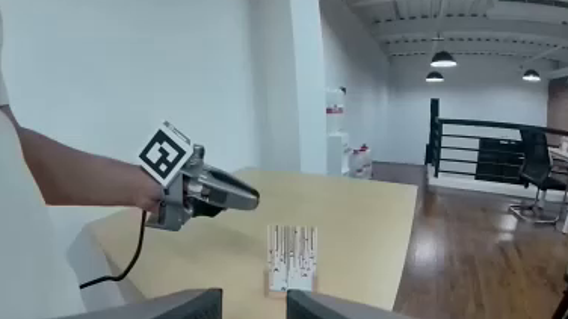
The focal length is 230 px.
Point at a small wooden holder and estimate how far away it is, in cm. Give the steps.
Position in the image: (289, 281)
Edge pixels: (268, 259), (316, 259)
Apparent span = 316 - 268 = 48 px
Actual span ≈ 9.3 cm
Depth = focal length * actual span / apparent span = 230 * 9.3 / 48 = 44.6 cm
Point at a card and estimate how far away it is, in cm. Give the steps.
Position in the image: (293, 248)
Edge pixels: (268, 259), (316, 259)
Apparent span = 316 - 268 = 48 px
Actual span ≈ 9.3 cm
Depth = focal length * actual span / apparent span = 230 * 9.3 / 48 = 44.6 cm
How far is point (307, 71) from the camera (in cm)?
151.5
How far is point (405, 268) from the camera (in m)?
1.374
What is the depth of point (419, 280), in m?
1.233
